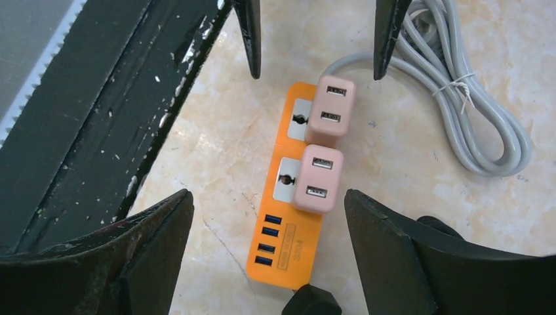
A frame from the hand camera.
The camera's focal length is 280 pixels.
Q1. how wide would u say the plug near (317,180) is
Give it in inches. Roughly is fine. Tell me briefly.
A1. 1 inch wide.

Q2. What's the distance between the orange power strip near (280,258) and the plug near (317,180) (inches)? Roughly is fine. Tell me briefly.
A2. About 3 inches.

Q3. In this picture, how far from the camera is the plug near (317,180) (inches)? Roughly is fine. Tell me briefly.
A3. 7 inches, roughly.

